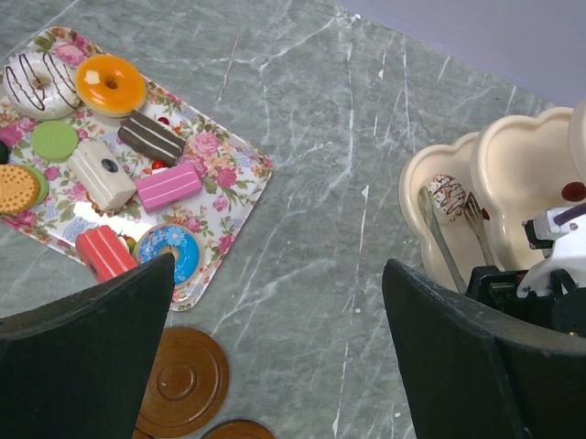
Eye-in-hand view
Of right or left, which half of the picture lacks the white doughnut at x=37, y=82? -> right
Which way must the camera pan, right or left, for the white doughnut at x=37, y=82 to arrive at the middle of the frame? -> left
